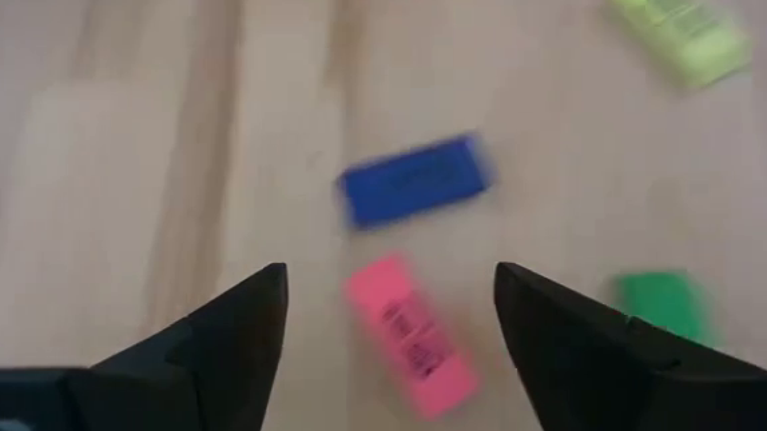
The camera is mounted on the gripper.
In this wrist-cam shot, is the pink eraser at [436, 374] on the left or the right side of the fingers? The pink eraser at [436, 374]? right.
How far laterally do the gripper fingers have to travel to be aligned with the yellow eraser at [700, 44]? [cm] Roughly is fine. Maybe 11 centimetres to the right.
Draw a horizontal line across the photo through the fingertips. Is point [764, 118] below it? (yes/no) No.
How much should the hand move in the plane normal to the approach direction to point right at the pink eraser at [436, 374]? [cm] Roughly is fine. Shift 2 centimetres to the right and 4 centimetres down.
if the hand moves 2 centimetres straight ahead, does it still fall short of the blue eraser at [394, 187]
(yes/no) yes
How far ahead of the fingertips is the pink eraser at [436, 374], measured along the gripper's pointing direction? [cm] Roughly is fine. 1 centimetre or so.
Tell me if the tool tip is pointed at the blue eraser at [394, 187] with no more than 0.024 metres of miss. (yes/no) yes
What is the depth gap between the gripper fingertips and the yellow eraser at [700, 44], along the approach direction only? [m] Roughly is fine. 0.07 metres or so.
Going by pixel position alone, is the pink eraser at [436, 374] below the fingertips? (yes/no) Yes.
